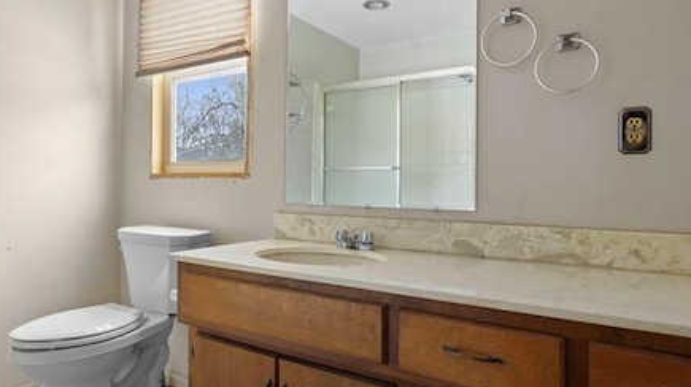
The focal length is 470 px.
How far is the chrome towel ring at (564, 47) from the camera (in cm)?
141.7
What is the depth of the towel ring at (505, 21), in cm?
151.5
